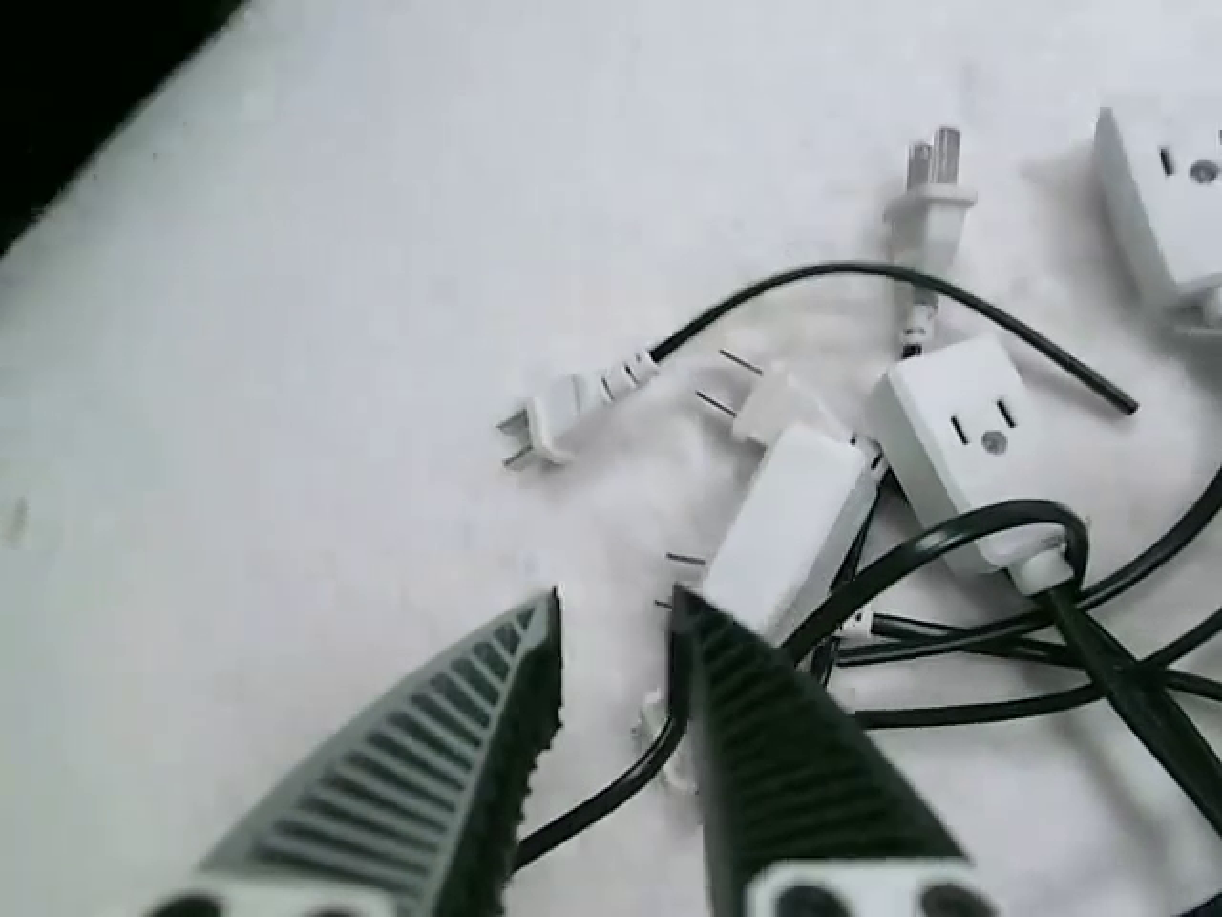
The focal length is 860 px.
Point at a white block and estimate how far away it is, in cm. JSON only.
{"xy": [793, 526], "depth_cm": 20.3}
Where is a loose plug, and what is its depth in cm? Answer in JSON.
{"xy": [566, 407], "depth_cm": 23.7}
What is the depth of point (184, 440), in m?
0.305
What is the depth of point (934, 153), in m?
0.223
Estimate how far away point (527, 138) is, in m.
0.281
